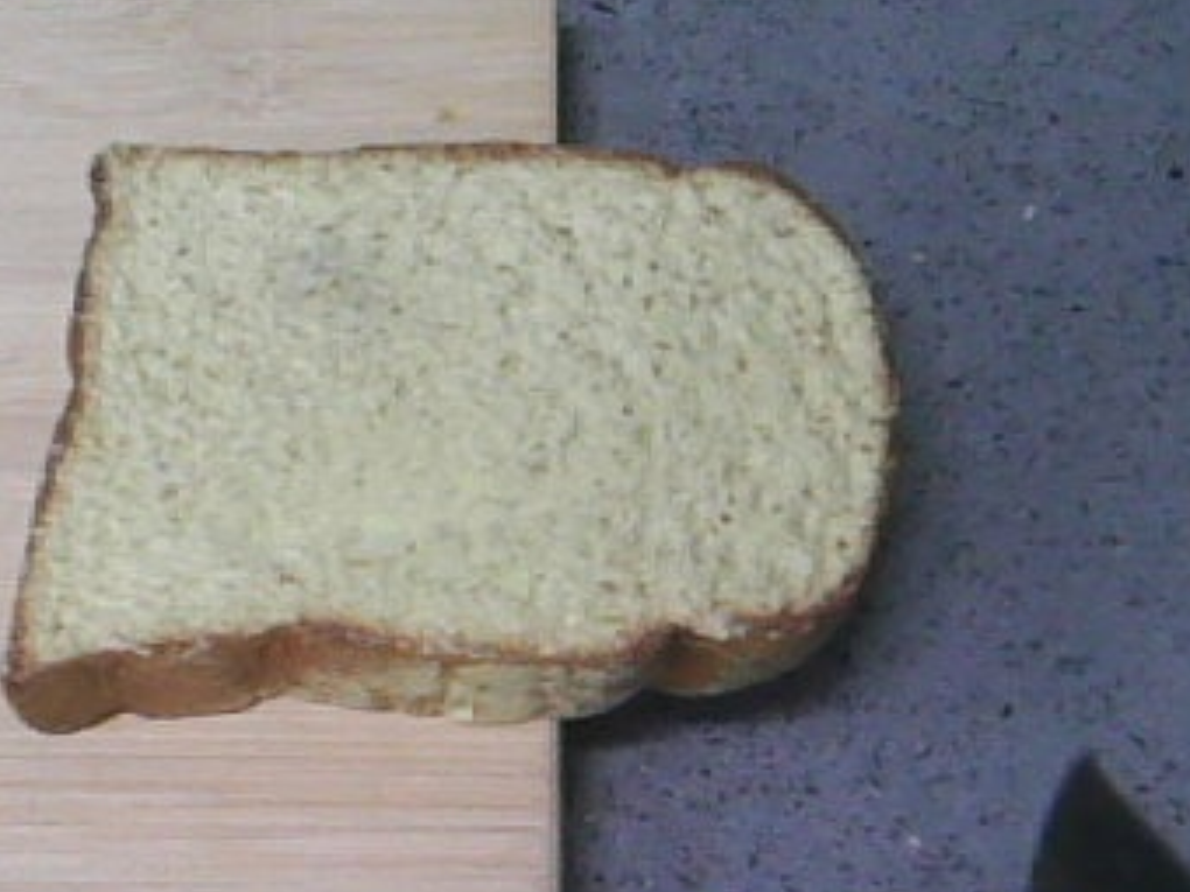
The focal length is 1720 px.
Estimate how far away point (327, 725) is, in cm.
27.8
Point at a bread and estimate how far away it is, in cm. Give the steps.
Location: (481, 432)
Opposite edges: (57, 439), (887, 439)
Apparent size = 887 − 57 = 830 px
Real size ≈ 13.7 cm
Depth = focal length × real size ÷ apparent size = 1720 × 13.7 ÷ 830 = 28.4 cm
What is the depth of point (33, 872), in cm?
26.7
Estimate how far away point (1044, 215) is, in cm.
34.3
